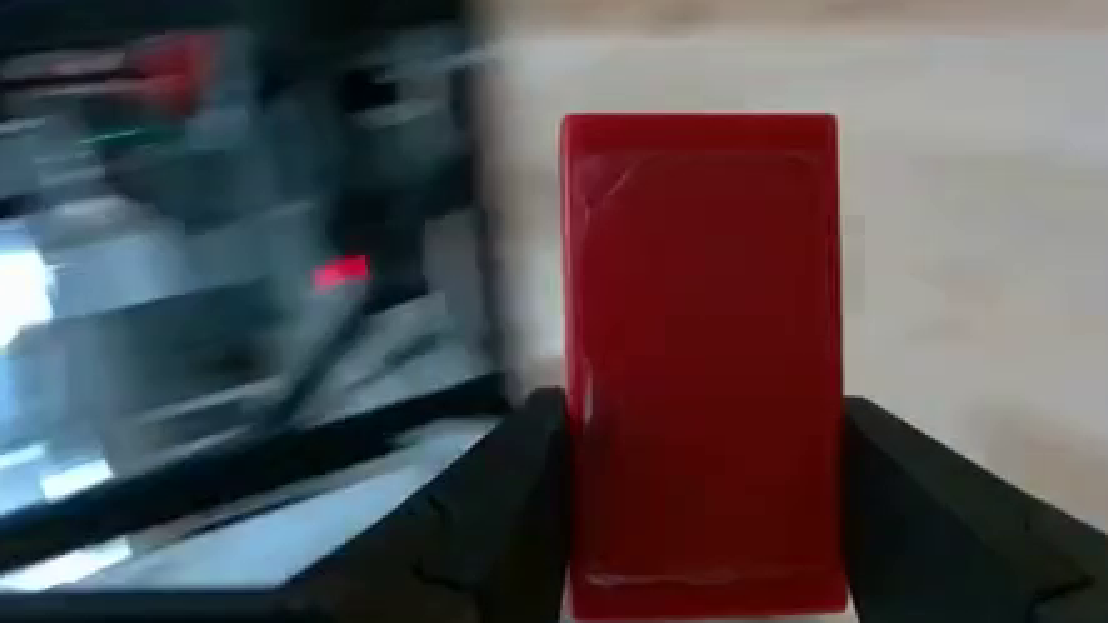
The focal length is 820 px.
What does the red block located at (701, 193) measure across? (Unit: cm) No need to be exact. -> 3
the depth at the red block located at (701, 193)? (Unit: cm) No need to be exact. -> 10
